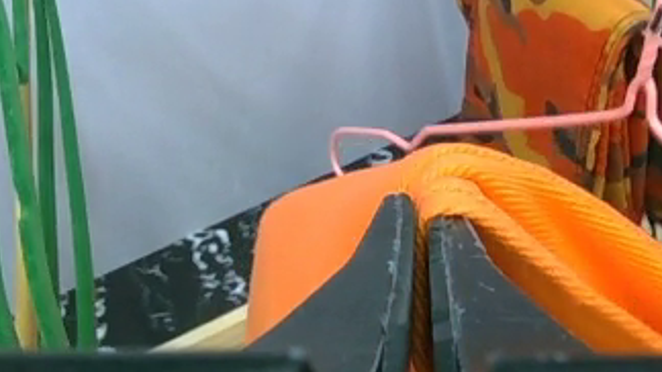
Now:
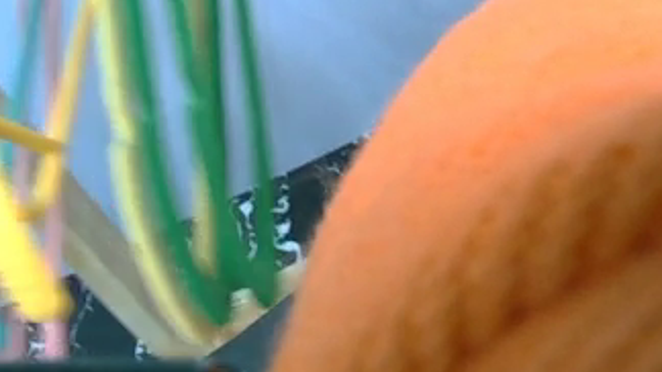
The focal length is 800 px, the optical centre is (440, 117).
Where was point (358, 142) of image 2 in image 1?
[182, 244]
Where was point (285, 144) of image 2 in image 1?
[98, 246]
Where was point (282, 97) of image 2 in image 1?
[99, 198]
